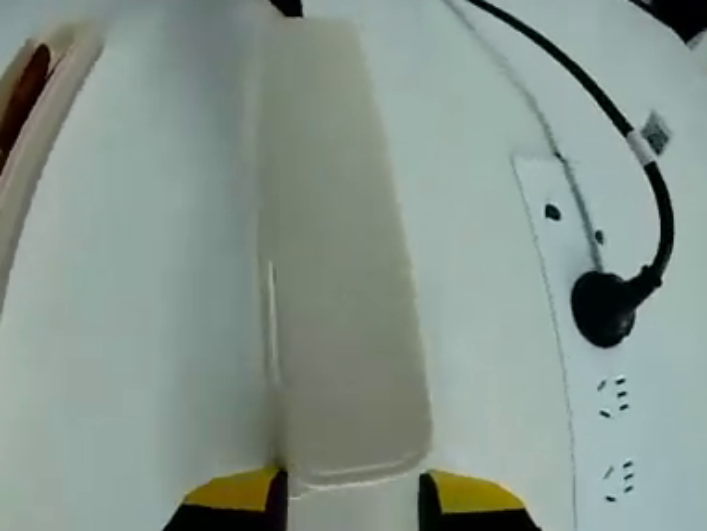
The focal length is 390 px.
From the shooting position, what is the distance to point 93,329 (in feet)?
0.41

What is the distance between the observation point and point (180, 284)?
0.449 ft

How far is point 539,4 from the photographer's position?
0.30m

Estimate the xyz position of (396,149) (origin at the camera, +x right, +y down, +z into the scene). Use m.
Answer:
(0.020, -0.055, 0.178)

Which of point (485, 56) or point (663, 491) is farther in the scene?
point (485, 56)

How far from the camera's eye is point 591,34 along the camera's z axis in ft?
0.99

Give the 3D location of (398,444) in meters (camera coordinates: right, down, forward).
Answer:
(0.016, 0.063, 0.126)

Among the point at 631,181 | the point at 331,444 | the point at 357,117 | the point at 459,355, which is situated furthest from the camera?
the point at 631,181

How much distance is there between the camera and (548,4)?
0.31 metres

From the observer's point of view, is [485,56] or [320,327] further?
[485,56]

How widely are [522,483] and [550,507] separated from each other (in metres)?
0.02

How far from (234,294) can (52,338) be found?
79mm

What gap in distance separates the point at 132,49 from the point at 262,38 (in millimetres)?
81

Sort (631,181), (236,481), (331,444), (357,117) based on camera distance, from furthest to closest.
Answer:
(631,181) → (357,117) → (331,444) → (236,481)

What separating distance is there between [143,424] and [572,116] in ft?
0.96

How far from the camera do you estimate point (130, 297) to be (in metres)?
0.13

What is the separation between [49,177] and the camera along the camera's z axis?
144 millimetres

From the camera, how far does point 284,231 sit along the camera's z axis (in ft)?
0.50

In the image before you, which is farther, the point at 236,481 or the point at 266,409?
the point at 266,409

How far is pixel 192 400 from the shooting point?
0.12 metres

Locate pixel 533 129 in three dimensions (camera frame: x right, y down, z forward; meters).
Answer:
(0.106, -0.083, 0.206)

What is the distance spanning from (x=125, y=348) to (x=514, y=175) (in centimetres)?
19.4

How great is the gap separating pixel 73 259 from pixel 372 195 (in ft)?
0.43
